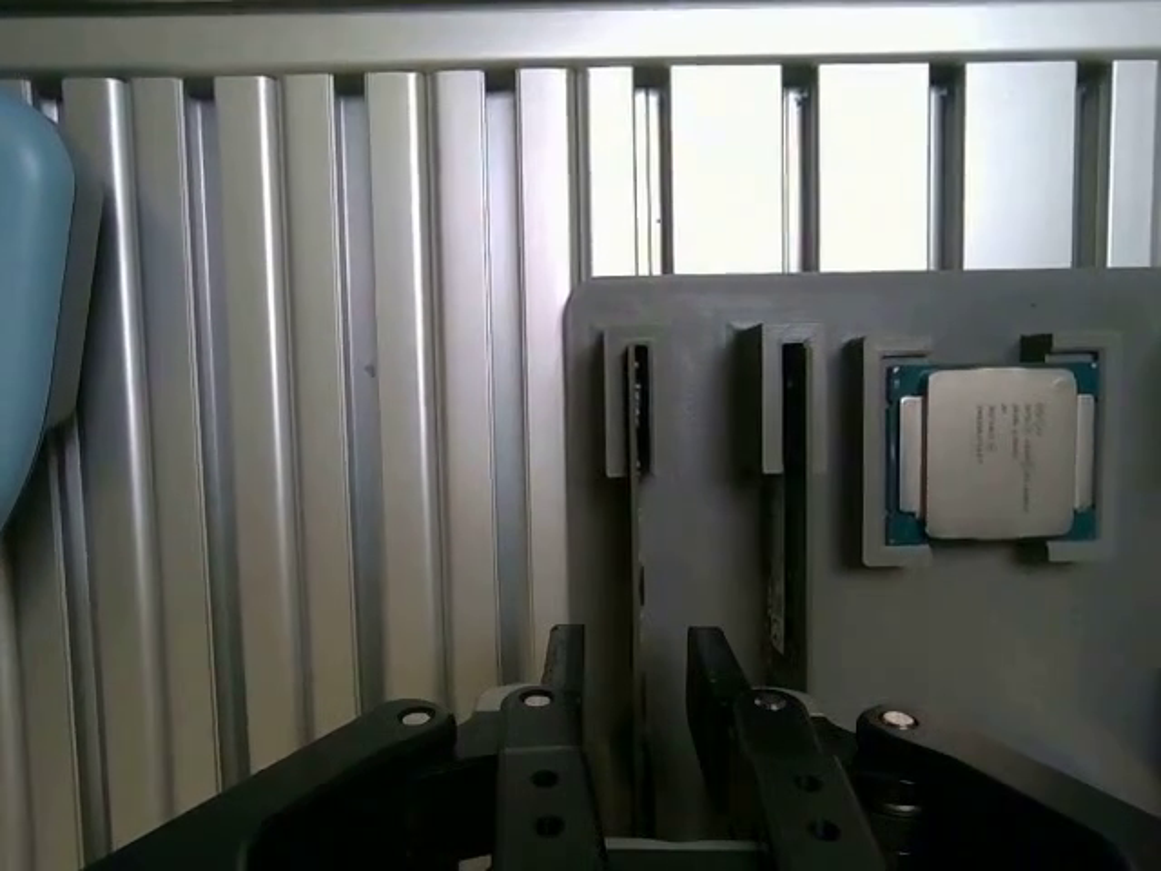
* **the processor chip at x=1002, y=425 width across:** 1.5 inches
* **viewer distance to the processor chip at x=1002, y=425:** 6.9 inches
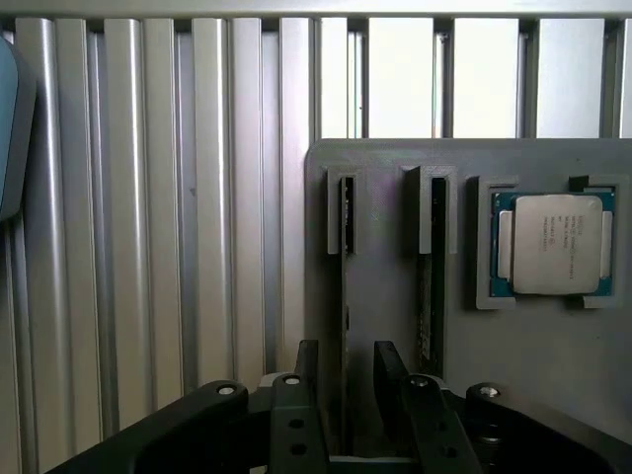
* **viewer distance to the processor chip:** 6.4 inches
